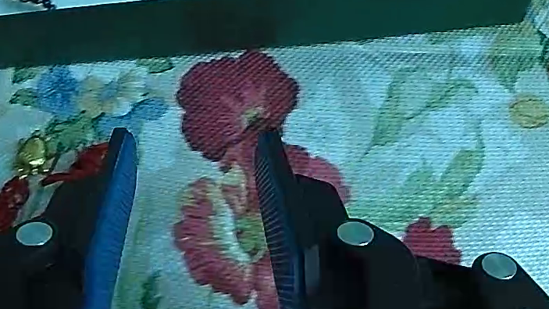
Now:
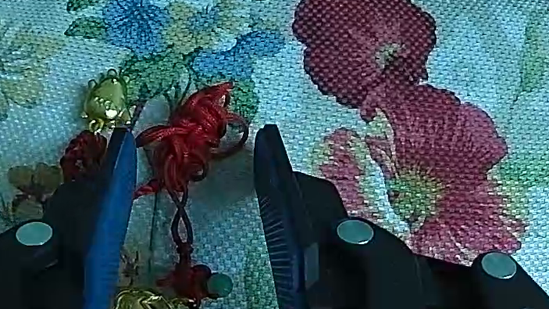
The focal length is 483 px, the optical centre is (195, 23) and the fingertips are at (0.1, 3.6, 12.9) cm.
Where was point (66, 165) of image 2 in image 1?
[0, 202]
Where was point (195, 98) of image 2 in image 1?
[93, 153]
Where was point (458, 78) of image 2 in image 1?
[311, 135]
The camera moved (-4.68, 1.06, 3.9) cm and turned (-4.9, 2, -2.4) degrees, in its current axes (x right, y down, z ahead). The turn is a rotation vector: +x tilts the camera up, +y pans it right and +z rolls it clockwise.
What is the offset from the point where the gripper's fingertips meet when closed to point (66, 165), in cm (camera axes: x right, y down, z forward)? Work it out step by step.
In image 1: (0, 202)
Lens distortion: too large to triangulate
Depth by eye ≈ 12.9 cm
Right of the camera ≈ -3.7 cm
Down from the camera ≈ 4.0 cm
From the fingertips = (right, down, depth) - fingertips = (-3.7, 4.0, 12.9) - (0.1, 3.6, 12.9) = (-3.8, 0.4, 0.0) cm
Between the fingers? maybe
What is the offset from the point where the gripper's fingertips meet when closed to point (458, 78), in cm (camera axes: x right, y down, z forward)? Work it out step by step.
In image 1: (311, 135)
Lens distortion: too large to triangulate
Depth by eye ≈ 13.2 cm
Right of the camera ≈ 8.1 cm
Down from the camera ≈ 1.7 cm
From the fingertips = (right, down, depth) - fingertips = (8.1, 1.7, 13.2) - (0.1, 3.6, 12.9) = (8.0, -1.9, 0.3) cm
Between the fingers? no
